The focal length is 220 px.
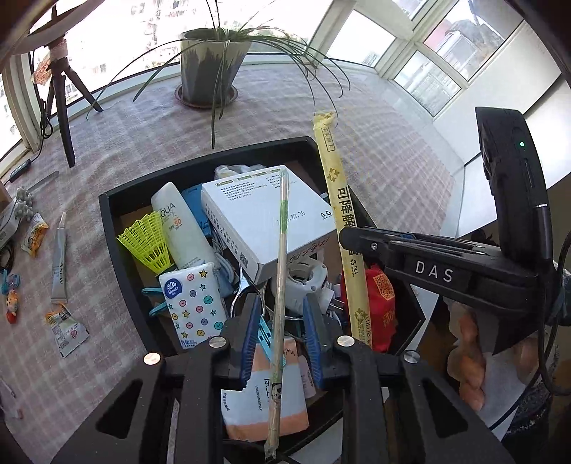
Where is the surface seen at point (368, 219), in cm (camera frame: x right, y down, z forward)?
(12.5, -3.3, 30.1)

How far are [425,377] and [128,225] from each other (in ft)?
1.009

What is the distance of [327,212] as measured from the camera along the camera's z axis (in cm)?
24.6

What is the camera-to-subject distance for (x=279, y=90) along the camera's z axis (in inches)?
18.10

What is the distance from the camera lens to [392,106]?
2.426 ft

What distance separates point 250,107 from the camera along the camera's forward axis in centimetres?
39.2

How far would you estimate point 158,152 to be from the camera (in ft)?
0.928

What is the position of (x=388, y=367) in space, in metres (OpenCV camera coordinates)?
(0.038, 0.045, 0.063)

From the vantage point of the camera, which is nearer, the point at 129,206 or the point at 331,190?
the point at 331,190

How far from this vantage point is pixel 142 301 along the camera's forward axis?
0.179 m

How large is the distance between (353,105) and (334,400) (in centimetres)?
73.4

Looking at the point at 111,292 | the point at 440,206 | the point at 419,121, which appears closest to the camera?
the point at 111,292

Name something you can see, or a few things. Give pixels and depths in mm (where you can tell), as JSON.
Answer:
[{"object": "tube", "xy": [59, 260]}, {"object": "white box", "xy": [249, 217], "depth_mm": 208}, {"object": "sunscreen bottle", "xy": [178, 228], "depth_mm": 209}, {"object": "tissue pack", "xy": [192, 306], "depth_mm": 177}, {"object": "wrapped chopsticks", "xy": [280, 285], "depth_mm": 121}, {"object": "yellow shuttlecock", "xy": [146, 243], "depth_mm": 187}]

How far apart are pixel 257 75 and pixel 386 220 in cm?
49.7

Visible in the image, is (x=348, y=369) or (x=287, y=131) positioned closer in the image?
(x=348, y=369)

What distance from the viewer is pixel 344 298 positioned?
23.7cm

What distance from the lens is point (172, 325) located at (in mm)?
207

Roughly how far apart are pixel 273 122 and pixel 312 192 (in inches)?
8.86
